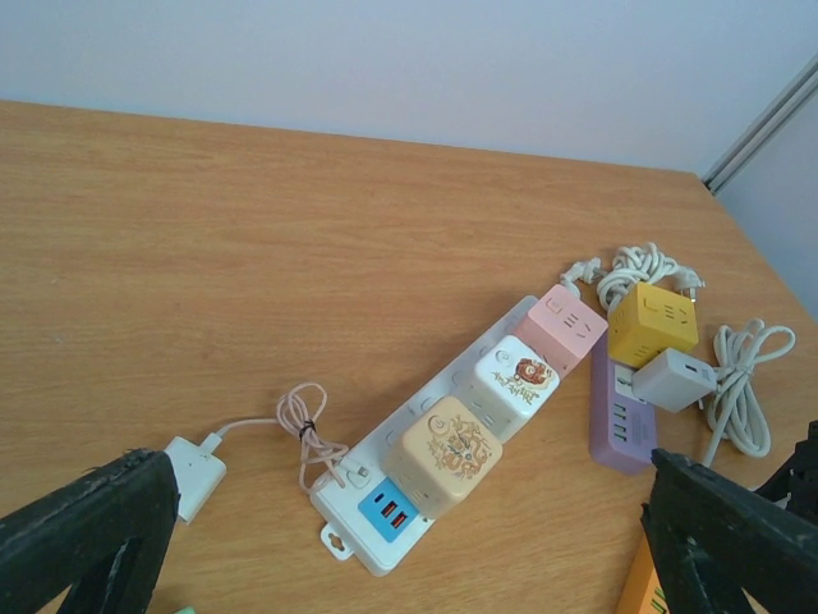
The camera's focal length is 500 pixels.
Q: Express the location of the beige cube adapter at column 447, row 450 relative to the camera as a 3D vector in inches, with the axes being x right, y down, z forward.
A: [1.1, 3.8, 12.8]
Q: What is the position of the white plug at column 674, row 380 in inches, measured from the camera along the axes x right, y down, z forward?
A: [9.5, 2.7, 17.5]
Q: Along the camera axes (x right, y down, z forward), how far is the white power strip from the camera in each direction? Give signed values in inches.
A: [-1.5, 6.2, 13.4]
